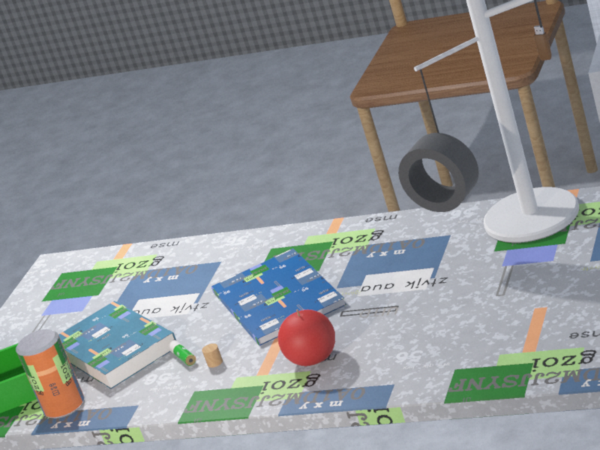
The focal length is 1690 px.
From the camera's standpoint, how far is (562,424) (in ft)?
10.883

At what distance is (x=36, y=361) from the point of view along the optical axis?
2.474 meters

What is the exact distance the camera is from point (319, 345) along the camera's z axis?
94.75 inches

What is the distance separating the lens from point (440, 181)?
14.249 feet

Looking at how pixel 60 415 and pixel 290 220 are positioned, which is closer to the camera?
pixel 60 415

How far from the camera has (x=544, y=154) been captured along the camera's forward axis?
3.765 meters

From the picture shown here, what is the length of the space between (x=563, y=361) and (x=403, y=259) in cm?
43.8

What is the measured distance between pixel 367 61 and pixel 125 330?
8.957ft

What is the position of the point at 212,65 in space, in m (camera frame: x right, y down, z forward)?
(-0.290, -0.528, 5.603)

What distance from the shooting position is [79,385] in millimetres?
2534

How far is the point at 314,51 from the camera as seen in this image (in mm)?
5448

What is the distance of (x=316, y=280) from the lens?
103.90 inches

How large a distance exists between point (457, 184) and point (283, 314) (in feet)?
1.102

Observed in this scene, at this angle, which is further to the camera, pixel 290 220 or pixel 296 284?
pixel 290 220

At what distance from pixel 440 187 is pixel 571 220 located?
21.0 cm

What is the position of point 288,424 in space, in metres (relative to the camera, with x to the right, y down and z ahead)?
(-0.016, 0.278, 2.361)
